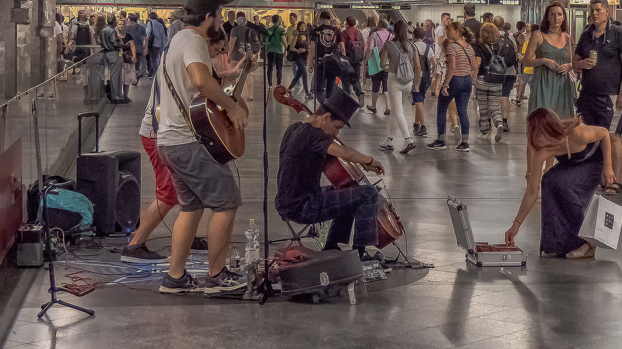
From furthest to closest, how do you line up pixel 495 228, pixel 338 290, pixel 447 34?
pixel 447 34, pixel 495 228, pixel 338 290

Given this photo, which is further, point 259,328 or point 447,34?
point 447,34

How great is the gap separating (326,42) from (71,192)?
9054 millimetres

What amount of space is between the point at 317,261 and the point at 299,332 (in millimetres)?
613

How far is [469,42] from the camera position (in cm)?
1265

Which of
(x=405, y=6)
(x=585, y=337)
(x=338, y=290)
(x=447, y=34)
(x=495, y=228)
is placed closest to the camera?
(x=585, y=337)

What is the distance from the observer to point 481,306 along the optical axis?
5227 mm

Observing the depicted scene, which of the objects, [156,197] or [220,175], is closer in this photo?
[220,175]

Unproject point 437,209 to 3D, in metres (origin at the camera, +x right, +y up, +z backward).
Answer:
(1.10, -0.30, -8.12)

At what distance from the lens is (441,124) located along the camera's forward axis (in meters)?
12.5

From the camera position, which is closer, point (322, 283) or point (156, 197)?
point (322, 283)

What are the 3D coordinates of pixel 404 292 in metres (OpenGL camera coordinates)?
(0.55, -0.69, -5.54)

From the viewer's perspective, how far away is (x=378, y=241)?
19.6 ft

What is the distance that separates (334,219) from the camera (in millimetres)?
5914

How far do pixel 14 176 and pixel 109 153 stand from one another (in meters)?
0.97

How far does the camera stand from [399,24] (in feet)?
42.7

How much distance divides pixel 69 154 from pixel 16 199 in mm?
3327

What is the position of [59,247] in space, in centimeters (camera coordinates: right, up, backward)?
(-171, -49, -653)

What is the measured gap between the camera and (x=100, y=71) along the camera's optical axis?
656 inches

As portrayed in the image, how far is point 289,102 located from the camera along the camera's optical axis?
19.4 ft

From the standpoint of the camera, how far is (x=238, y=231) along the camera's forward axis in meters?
7.23

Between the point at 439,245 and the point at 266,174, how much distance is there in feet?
6.38

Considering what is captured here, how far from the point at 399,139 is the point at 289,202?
7863 mm
